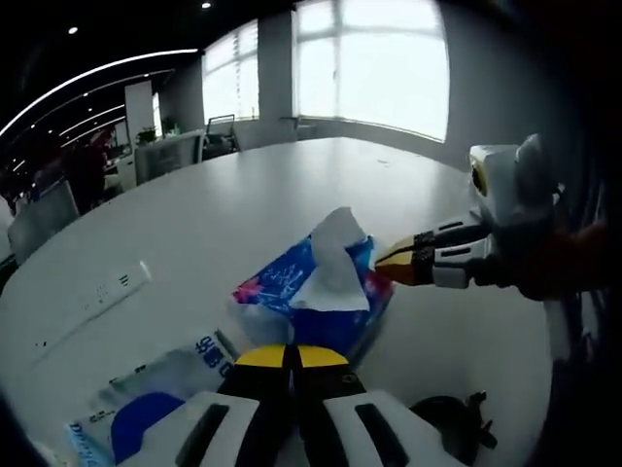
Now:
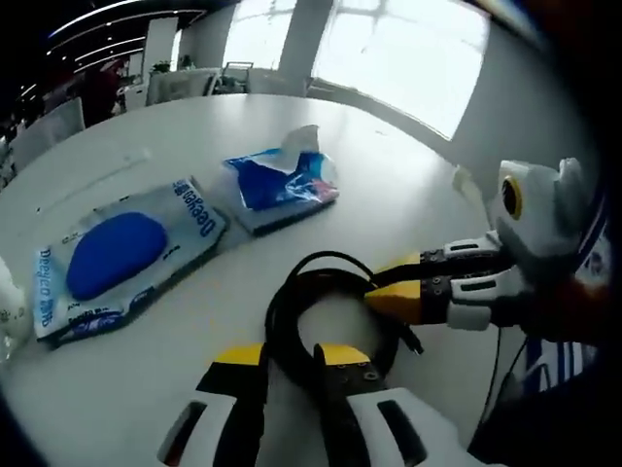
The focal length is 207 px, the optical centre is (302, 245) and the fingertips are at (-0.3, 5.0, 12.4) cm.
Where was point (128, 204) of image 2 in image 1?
[149, 376]
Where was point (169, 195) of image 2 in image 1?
[196, 365]
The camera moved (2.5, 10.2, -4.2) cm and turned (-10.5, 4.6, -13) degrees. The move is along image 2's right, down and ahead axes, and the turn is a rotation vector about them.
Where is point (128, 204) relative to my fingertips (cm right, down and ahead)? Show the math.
Match in image 1: (149, 376)
Lens distortion: too large to triangulate
Depth by eye: about 16.0 cm
Right of the camera: about -18.7 cm
Down from the camera: about -4.3 cm
From the fingertips = (right, down, depth) - fingertips = (-18.7, -4.3, 16.0) - (-0.3, 5.0, 12.4) = (-18.4, -9.3, 3.6) cm
Between the fingers? no
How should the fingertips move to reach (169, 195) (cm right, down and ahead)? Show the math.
Match in image 1: (196, 365)
Lens distortion: too large to triangulate
Depth by eye: about 17.9 cm
Right of the camera: about -13.9 cm
Down from the camera: about -5.2 cm
From the fingertips = (right, down, depth) - fingertips = (-13.9, -5.2, 17.9) - (-0.3, 5.0, 12.4) = (-13.6, -10.2, 5.5) cm
Between the fingers? no
